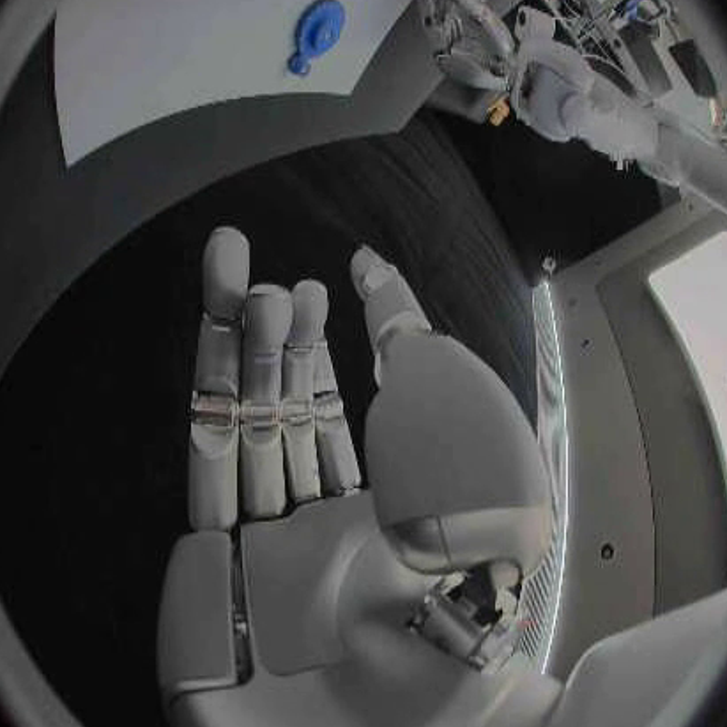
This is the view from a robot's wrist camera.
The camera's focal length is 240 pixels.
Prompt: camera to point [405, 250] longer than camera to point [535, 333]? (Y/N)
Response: N

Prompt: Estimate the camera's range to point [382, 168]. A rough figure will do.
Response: 101 centimetres

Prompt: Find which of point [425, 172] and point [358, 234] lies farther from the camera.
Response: point [425, 172]

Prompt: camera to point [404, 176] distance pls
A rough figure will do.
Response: 111 centimetres

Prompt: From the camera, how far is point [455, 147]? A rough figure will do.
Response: 181 centimetres

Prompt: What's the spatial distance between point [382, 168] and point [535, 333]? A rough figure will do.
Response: 203 centimetres

